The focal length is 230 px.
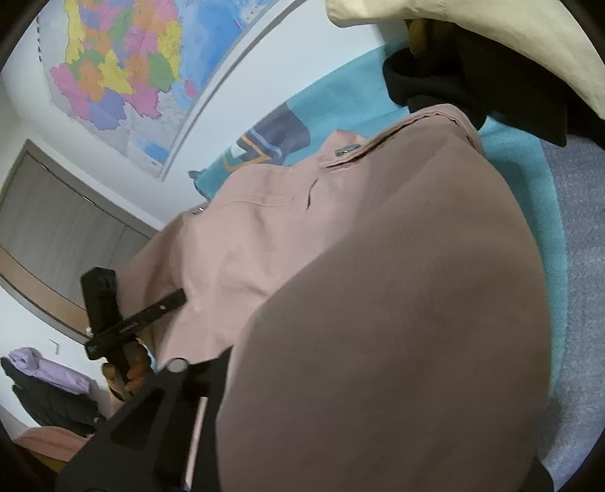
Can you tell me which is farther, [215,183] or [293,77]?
[215,183]

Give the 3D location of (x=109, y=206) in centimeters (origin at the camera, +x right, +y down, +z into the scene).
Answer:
(-125.5, -26.6, 113.9)

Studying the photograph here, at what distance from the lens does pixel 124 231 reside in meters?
1.211

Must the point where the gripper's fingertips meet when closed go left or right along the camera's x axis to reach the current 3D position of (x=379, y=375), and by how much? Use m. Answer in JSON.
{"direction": "right", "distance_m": 0.018}

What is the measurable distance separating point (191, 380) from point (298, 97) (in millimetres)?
323

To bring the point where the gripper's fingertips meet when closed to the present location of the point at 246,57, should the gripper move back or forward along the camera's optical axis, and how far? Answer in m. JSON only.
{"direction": "forward", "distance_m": 0.103}

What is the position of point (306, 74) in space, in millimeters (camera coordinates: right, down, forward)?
(6, -221, 242)

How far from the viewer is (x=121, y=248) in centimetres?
118.9

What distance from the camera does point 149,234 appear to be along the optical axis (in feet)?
4.333

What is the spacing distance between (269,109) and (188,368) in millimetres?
358

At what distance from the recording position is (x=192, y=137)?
43.6 centimetres

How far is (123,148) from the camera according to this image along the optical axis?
1.810ft

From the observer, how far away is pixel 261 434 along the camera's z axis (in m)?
0.044

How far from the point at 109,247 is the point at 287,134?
146.0 centimetres

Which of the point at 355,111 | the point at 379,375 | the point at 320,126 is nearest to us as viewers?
the point at 379,375

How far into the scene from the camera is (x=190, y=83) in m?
0.290

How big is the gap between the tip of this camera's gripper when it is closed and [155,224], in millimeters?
1565

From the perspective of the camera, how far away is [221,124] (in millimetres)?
379

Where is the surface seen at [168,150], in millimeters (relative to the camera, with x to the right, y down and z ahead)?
(-348, -255, 508)

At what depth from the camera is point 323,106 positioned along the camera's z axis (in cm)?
26.2

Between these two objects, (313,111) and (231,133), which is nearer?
(313,111)

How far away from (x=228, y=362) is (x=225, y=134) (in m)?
0.436

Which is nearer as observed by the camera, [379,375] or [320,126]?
[379,375]

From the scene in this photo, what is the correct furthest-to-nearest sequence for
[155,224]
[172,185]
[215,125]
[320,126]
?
[155,224] → [172,185] → [215,125] → [320,126]

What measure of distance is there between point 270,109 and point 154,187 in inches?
29.21

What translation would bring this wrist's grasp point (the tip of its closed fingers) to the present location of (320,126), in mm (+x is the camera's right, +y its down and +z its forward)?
(23, -198, 157)

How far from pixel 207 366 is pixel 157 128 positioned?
1.865 ft
